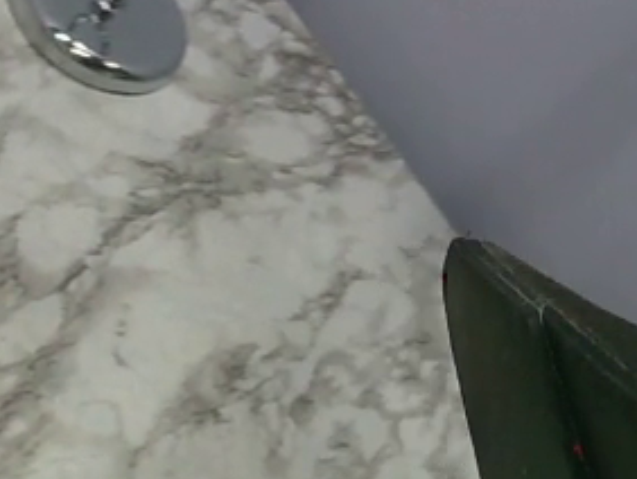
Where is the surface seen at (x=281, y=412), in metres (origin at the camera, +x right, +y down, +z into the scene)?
(-0.026, 0.112, 0.593)

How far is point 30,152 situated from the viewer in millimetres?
554

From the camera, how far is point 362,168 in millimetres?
788

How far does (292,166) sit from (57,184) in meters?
0.22

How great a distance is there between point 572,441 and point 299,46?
2.457 feet

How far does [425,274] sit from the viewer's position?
0.77 meters

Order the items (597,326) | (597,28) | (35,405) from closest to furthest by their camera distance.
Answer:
(597,326)
(35,405)
(597,28)

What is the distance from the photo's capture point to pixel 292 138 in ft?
2.44

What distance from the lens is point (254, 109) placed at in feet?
2.39

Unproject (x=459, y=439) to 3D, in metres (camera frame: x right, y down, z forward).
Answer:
(0.105, 0.149, 0.697)

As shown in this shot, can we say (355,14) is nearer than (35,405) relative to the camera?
No

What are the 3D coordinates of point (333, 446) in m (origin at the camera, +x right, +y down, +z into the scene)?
(0.008, 0.136, 0.608)

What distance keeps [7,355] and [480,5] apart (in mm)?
526

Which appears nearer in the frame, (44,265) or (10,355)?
(10,355)

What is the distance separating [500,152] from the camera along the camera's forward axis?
83.7cm

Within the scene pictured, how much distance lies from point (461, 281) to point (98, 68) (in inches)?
20.34

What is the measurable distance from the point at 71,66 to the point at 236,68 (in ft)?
0.56

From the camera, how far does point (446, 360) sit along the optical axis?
73.5 centimetres

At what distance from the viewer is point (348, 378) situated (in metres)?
0.65

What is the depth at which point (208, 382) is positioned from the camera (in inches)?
22.18

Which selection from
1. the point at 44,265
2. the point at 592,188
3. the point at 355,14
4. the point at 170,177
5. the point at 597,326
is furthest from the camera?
the point at 355,14

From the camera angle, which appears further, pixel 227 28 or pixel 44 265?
pixel 227 28

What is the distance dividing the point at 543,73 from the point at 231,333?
1.260 ft
